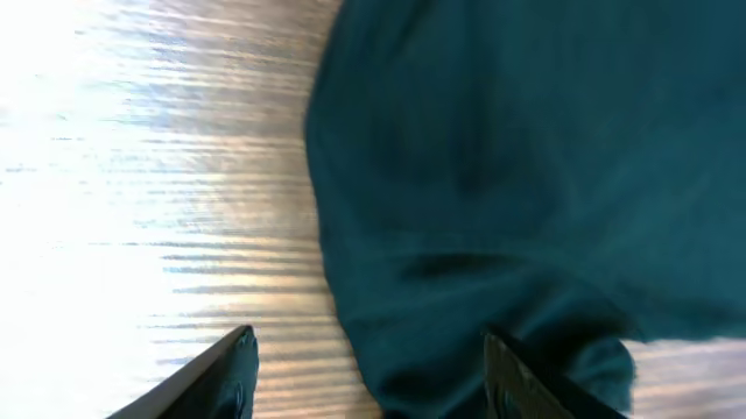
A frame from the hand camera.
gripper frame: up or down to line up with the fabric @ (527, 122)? Up.
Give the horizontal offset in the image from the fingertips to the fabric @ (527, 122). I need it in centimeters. Right 6.4 cm.
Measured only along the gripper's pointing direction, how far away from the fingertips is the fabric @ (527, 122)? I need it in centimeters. 8.5 cm.
